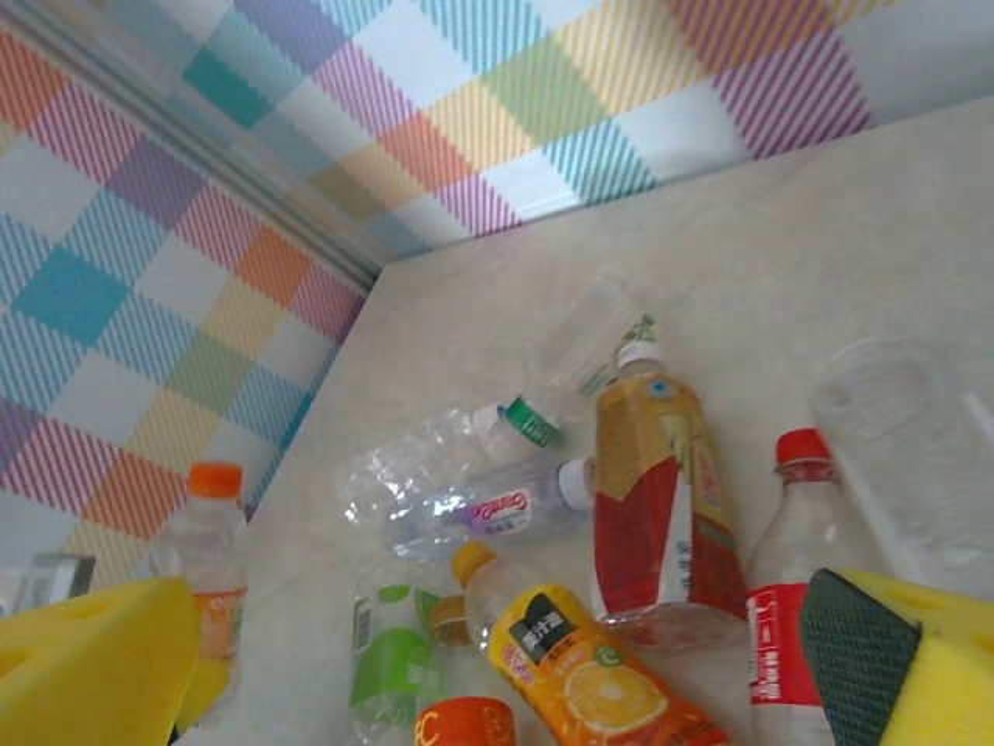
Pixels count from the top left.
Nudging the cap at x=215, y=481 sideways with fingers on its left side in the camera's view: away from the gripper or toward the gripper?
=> toward the gripper
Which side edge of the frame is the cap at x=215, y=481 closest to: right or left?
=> left
